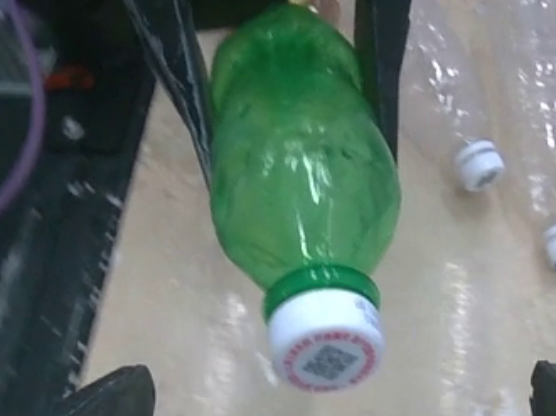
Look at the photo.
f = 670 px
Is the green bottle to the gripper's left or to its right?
left
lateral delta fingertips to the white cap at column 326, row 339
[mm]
left by 3 mm
